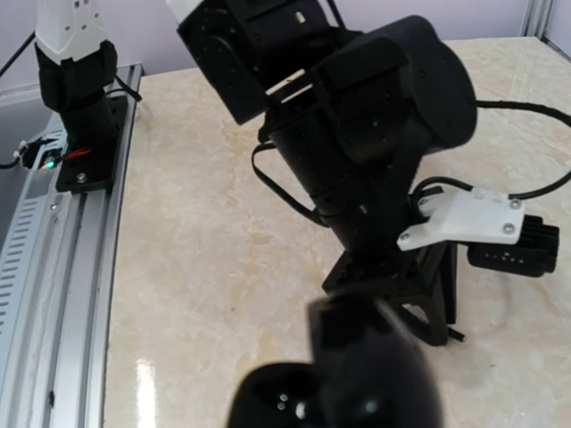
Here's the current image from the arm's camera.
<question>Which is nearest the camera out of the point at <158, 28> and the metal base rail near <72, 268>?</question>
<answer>metal base rail near <72, 268></answer>
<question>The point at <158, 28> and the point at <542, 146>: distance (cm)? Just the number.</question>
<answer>59.7</answer>
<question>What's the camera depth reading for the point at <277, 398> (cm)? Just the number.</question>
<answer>8.2</answer>
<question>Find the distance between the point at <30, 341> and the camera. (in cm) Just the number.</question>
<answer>35.8</answer>
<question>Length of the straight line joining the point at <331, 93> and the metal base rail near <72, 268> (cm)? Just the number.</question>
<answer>31.6</answer>
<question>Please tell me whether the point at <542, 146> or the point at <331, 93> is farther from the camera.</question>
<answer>point at <542, 146></answer>
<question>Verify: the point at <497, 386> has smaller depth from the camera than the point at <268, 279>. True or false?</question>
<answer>true</answer>
